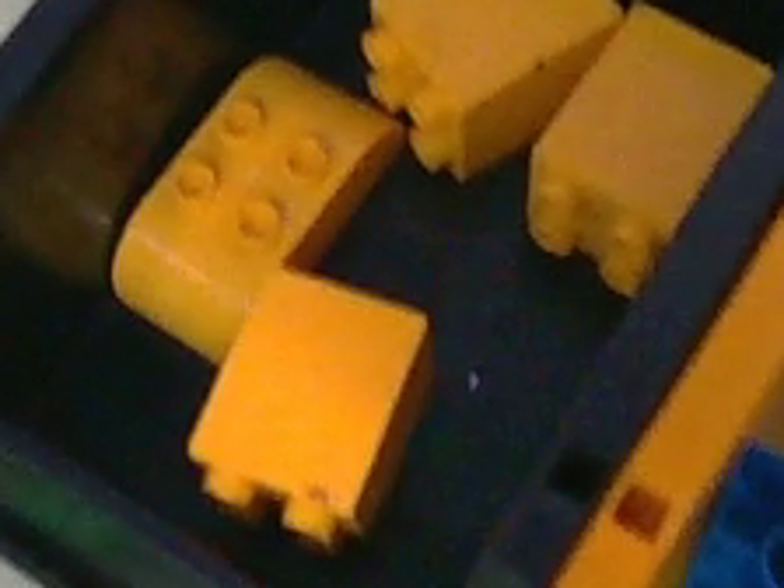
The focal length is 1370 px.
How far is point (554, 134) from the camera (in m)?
0.255
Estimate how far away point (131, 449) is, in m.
0.278
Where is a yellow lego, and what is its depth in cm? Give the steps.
Location: (288, 148)
Opposite edges: (155, 322), (337, 91)
Apparent size = √((337 - 155)² + (322 - 91)²) = 294 px
True size ≈ 6.0 cm
Distance from the camera = focal length · true size / apparent size = 1370 · 6.0 / 294 = 28.0 cm
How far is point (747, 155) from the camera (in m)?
0.200
